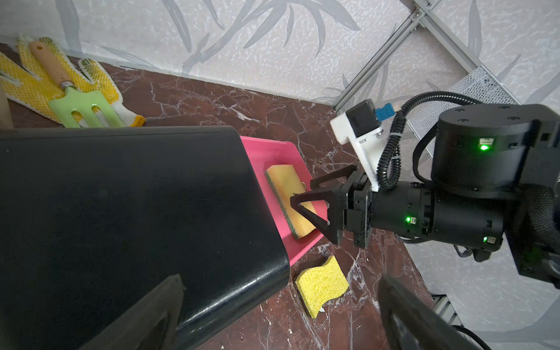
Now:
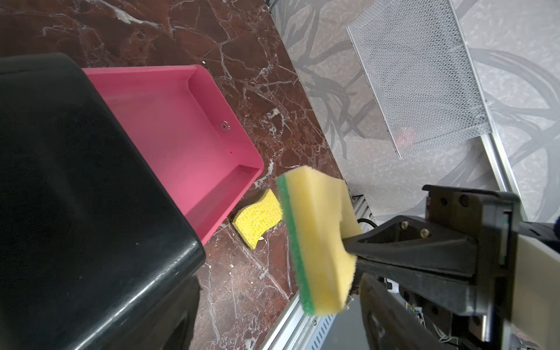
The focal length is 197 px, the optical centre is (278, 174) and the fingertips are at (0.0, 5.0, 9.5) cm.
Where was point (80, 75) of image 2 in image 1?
[237, 137]
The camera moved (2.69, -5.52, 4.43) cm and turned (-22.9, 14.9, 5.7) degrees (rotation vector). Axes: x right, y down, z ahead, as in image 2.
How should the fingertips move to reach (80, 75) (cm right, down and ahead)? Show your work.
Same point in image 1: (237, 137)
Lens distortion: small
Corrected for the turn = (237, 137) rotated by (22.9, -14.9, -5.7) degrees = (155, 42)
Disparity in x = 155 − 80 = 75 px
Pixels from centre = 155 − 278 = -123 px
Depth = (focal length × move right − pixels from centre × move ahead) ÷ disparity = (197 × 2.69 − (-123) × 4.43) ÷ 75 = (529.93 − (-544.89)) ÷ 75 = 1074.82 ÷ 75 = 14.3 cm
Right of the camera ≈ -14.5 cm
Down from the camera ≈ -6.8 cm
Offset = (right, down, depth) − fingertips = (-14.5, -6.8, 14.3) − (0.0, 5.0, 9.5) = (-14.5, -11.8, 4.8) cm
If I closed now, would that point be between the fingertips? no
